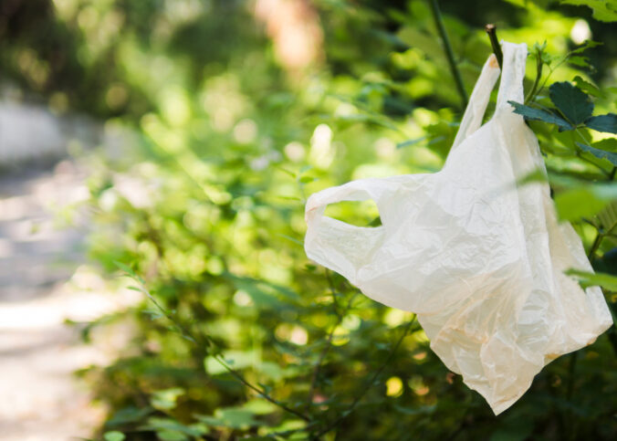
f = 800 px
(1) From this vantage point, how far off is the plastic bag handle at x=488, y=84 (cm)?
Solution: 102.6 cm
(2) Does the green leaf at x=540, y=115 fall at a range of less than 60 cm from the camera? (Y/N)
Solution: N
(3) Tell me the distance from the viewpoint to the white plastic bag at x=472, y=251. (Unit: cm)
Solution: 91.6 cm
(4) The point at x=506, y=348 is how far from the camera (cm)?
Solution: 91.3 cm
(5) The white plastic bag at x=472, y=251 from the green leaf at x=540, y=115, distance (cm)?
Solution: 17.5 cm
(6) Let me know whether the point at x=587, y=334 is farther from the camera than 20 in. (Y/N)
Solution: Y
